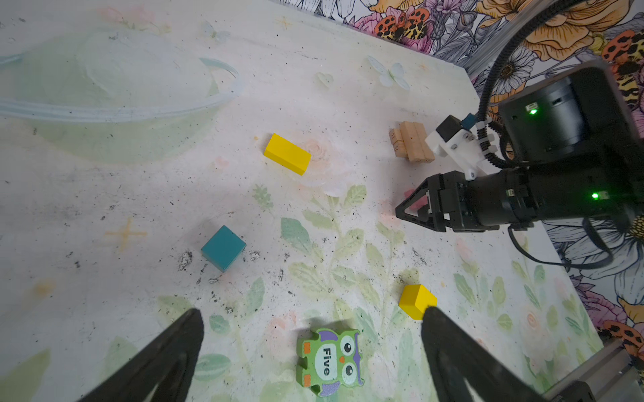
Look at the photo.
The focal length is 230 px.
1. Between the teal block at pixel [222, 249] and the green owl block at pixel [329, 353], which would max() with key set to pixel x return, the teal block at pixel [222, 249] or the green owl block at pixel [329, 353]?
the green owl block
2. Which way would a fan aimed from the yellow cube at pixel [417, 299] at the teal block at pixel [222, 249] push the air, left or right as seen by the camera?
left
